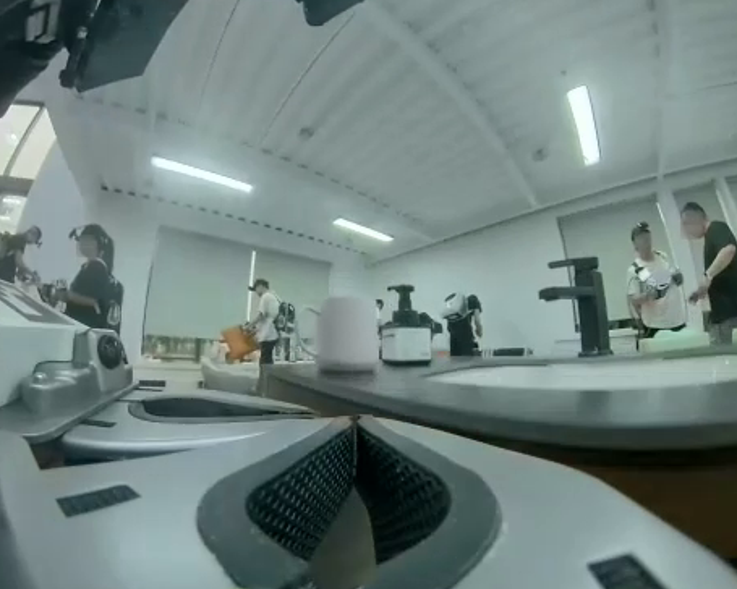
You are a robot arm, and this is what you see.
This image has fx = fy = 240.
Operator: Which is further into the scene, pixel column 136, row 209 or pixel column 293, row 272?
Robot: pixel column 293, row 272
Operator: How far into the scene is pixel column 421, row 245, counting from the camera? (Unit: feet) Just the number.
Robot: 15.7
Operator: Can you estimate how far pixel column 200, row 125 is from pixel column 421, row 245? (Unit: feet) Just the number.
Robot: 13.4
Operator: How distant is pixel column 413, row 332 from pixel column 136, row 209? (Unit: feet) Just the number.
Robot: 15.1
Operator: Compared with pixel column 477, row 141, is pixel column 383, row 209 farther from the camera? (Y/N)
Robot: Y
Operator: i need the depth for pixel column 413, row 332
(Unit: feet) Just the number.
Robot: 1.3
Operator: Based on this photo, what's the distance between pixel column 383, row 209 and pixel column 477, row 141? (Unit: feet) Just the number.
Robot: 5.5
